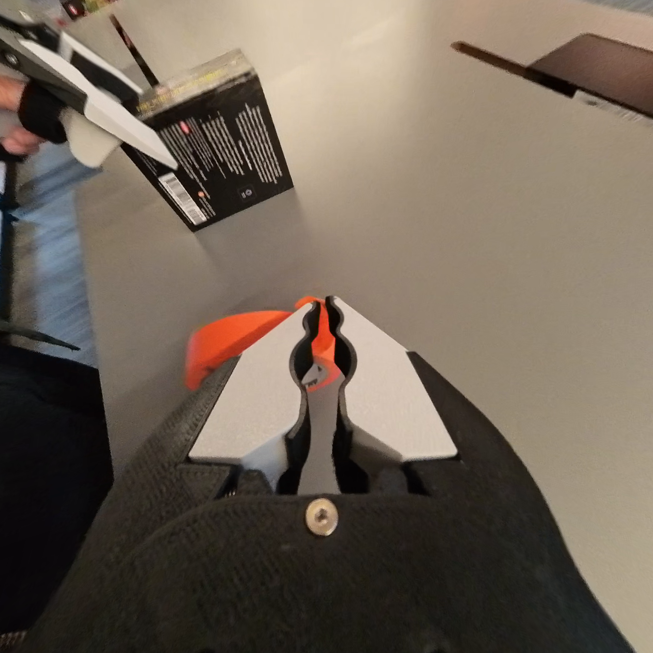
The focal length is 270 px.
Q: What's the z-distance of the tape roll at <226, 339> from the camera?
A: 15.9 cm
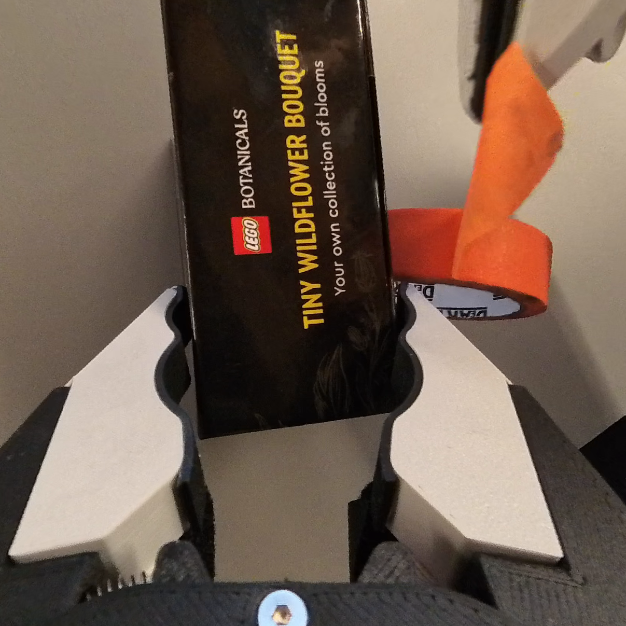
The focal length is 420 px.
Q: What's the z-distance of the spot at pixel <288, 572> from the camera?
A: 21.6 cm
